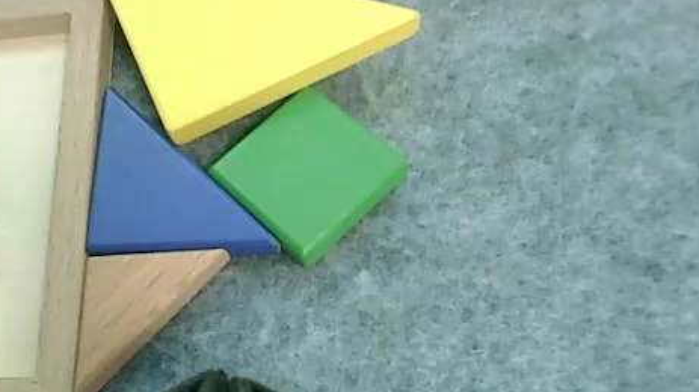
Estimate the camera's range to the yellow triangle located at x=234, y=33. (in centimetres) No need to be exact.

17

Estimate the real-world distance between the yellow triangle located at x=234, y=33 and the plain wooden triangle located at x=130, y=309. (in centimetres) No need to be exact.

7

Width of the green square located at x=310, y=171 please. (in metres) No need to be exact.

0.03

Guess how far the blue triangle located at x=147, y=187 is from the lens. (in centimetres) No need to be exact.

17

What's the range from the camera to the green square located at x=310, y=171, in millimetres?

163

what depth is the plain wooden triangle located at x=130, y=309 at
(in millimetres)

158

